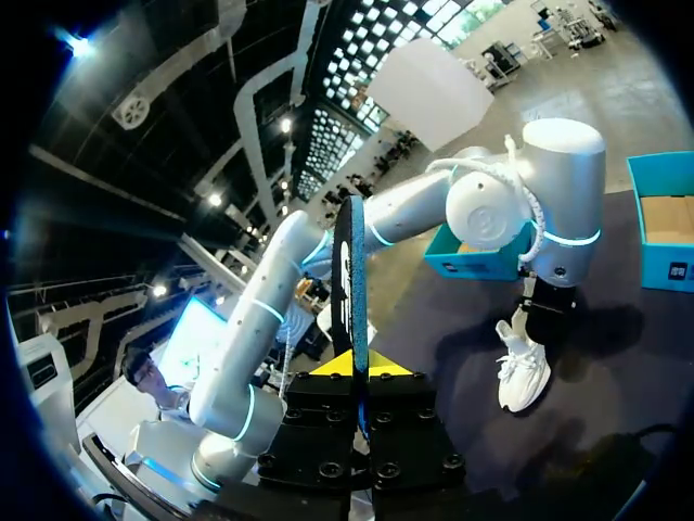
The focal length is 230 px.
The camera sees the spot at x=315, y=357 at a depth of 3.44 metres.
From where the picture was taken, the shoe seen at x=523, y=369 is about 0.34 metres away.
Between the spot at x=486, y=111 and the spot at x=438, y=364, the one lying at greater depth is the spot at x=486, y=111.
Relative to the camera, the spot at x=308, y=302 sits at a depth of 4.61 metres.
The spot at x=226, y=206 lies at roughly 6.46 metres from the camera.
The depth of the spot at x=488, y=308 is 0.62 metres.
The spot at x=283, y=170 has a depth from the camera of 7.15 metres.
